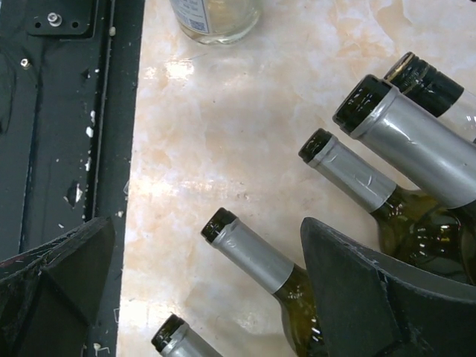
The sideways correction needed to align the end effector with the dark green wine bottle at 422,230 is 15 centimeters to the right.
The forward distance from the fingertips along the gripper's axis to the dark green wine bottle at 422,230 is 3 centimeters.
